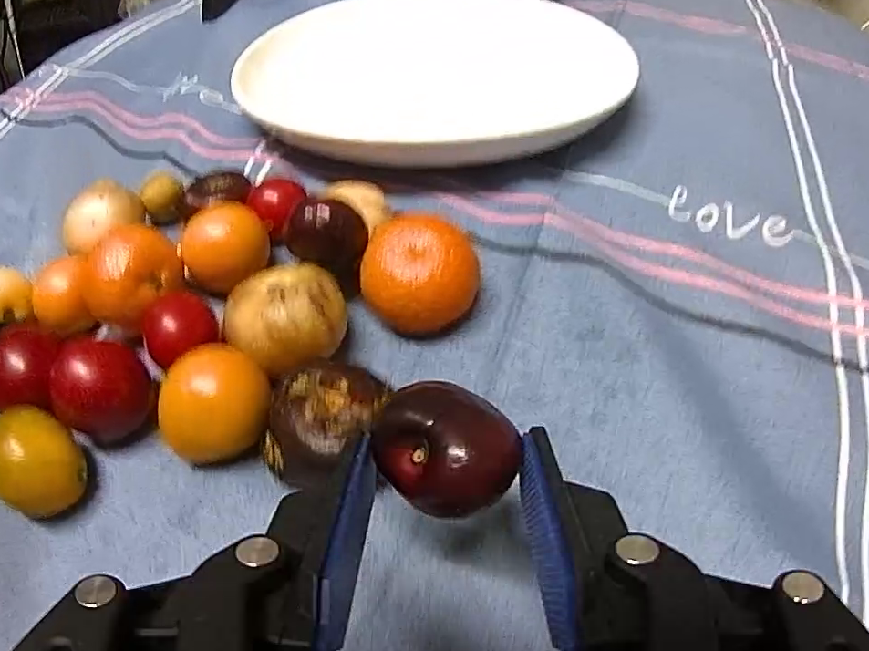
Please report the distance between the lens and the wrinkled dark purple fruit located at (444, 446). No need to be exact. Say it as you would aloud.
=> Eleven centimetres.
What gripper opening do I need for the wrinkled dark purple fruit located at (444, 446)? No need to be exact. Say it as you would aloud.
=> Three centimetres.
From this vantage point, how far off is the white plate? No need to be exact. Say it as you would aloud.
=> Thirty-six centimetres.
